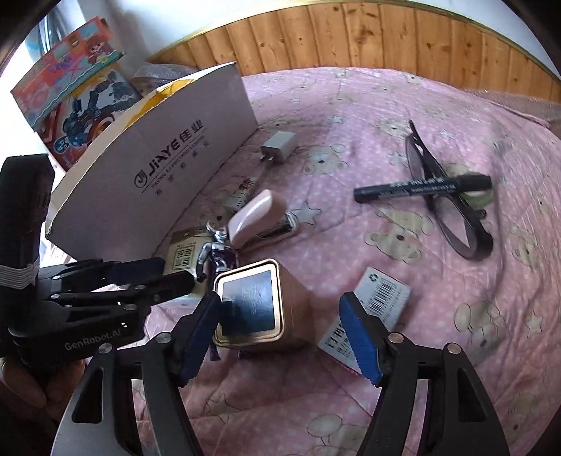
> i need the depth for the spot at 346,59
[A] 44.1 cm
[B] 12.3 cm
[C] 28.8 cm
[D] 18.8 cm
[A] 44.1 cm
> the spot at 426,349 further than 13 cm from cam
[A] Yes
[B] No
[B] No
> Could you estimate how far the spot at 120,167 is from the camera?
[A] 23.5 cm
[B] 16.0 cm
[B] 16.0 cm
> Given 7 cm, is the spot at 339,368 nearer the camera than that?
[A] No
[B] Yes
[A] No
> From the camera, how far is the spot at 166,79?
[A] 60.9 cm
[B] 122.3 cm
[A] 60.9 cm
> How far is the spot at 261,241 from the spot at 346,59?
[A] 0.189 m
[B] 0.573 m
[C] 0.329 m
[B] 0.573 m
